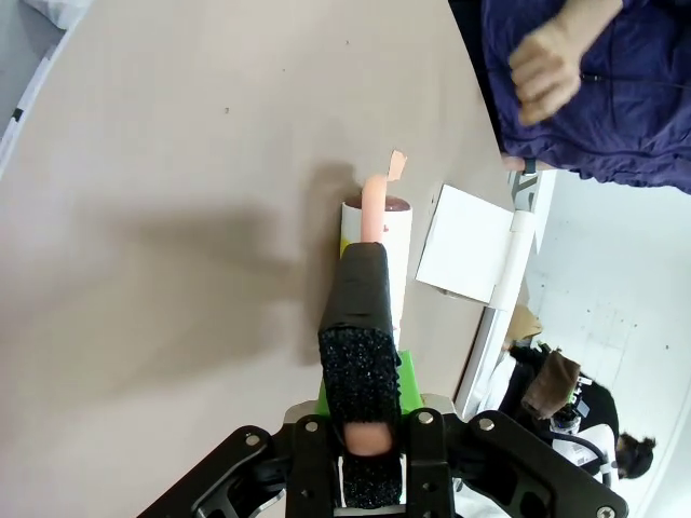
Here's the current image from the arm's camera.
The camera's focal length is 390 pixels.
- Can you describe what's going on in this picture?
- A black gripper reaches over a beige tabletop, with a pinkish finger-like piece near a white cylindrical object and a small peach-coloured scrap. A person in a dark blue jacket is at the table's edge beside a white notepad or paper. Further back there is a pale floor with another dark-haired person and some assorted items.
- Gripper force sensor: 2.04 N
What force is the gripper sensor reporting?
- The gripper force sensor is reporting 2.04 N.
- Let me know the depth of the spot at 106,474.
- Depth: 0.140 m.
- Which one's nearer, the spot at 573,269 or the pink scrap seen at 396,164?
- Going with the pink scrap seen at 396,164.
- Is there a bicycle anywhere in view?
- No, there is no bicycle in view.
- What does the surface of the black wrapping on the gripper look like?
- Rough and speckled
